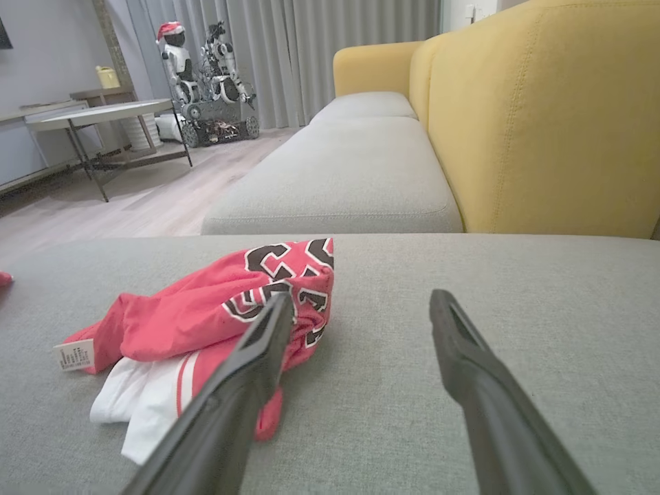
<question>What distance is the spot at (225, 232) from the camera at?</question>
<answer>0.732 m</answer>
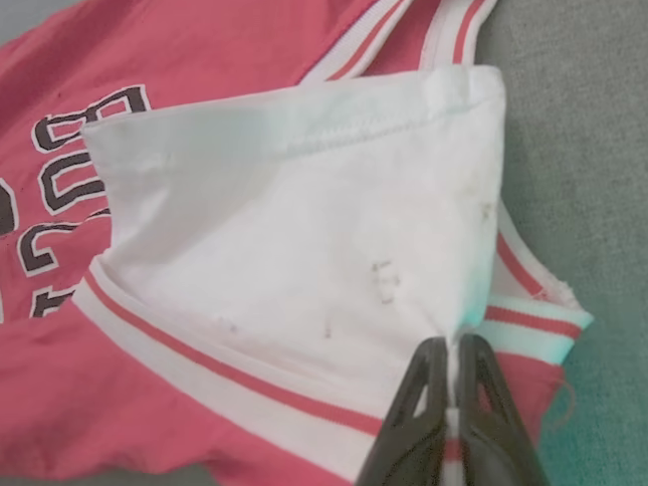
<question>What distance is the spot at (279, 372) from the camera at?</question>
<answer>0.129 m</answer>
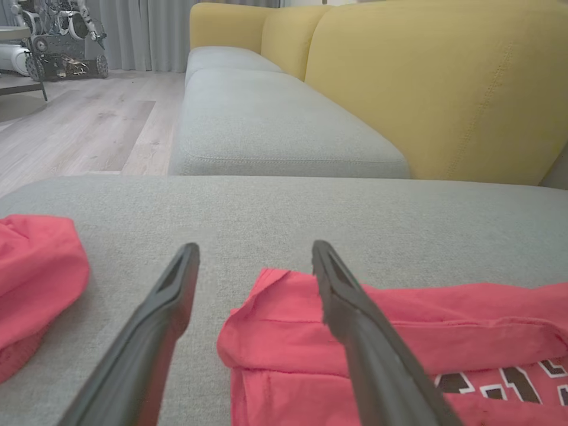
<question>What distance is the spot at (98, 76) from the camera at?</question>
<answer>2.639 m</answer>
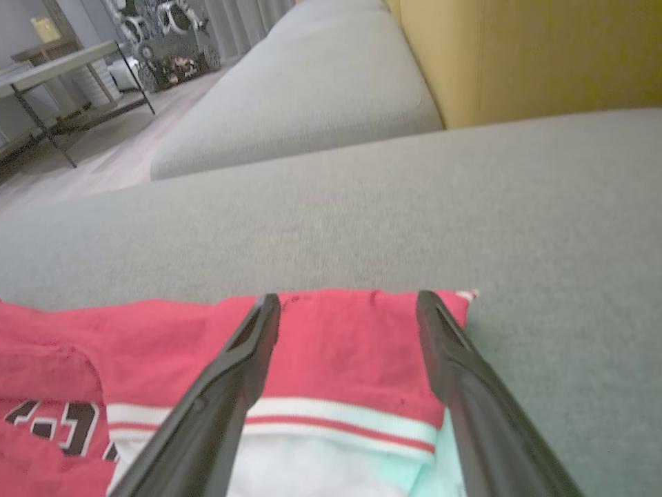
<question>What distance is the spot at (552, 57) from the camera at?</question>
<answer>0.440 m</answer>
